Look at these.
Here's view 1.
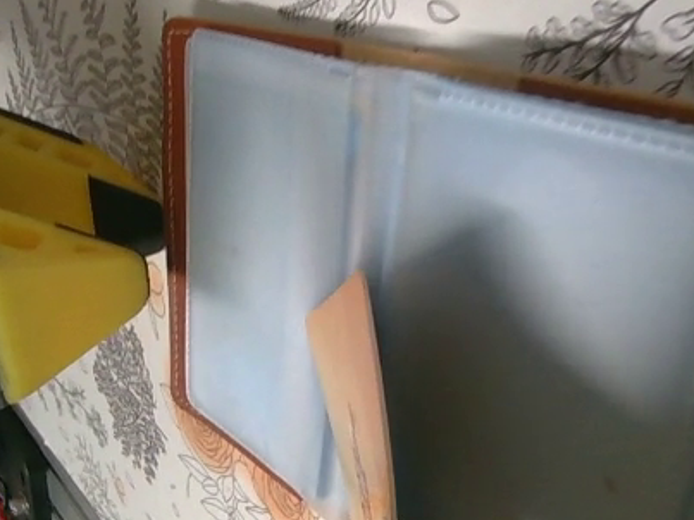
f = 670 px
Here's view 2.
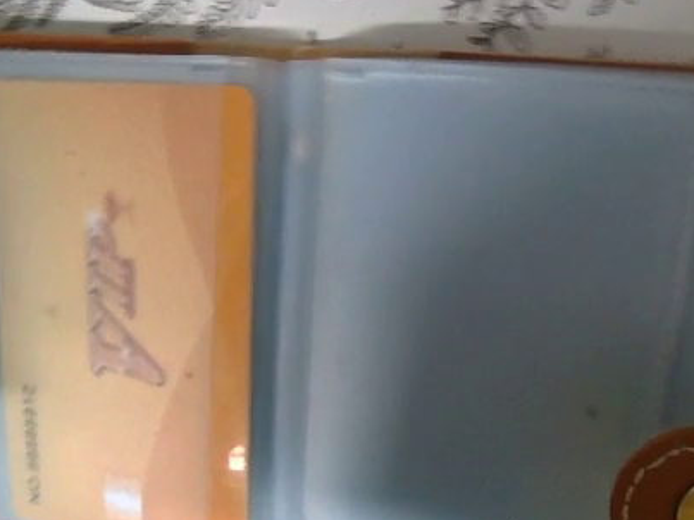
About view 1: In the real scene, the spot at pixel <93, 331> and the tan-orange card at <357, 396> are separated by 7.6 centimetres, point to point.
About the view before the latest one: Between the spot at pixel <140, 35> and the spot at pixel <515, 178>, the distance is 13.3 centimetres.
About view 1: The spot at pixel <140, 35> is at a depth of 19.0 centimetres.
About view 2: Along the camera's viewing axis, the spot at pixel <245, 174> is 10.8 centimetres out.
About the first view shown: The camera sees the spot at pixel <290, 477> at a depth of 16.1 centimetres.
